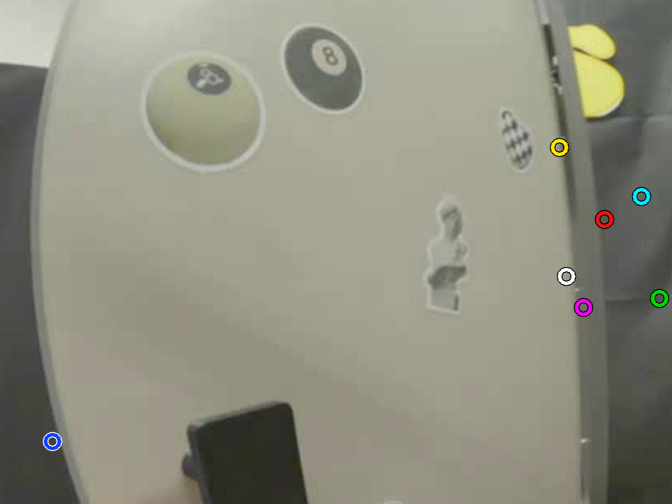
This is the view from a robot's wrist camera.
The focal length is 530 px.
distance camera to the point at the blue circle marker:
1.008 metres.
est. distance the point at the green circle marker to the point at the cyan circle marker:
0.198 metres.
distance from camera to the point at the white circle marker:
0.349 metres.
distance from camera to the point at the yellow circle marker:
0.369 metres.
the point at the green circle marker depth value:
0.752 metres.
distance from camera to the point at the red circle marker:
0.806 metres.
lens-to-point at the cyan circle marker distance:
0.781 metres.
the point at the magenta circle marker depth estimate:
0.352 metres.
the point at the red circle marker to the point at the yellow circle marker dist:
0.516 metres.
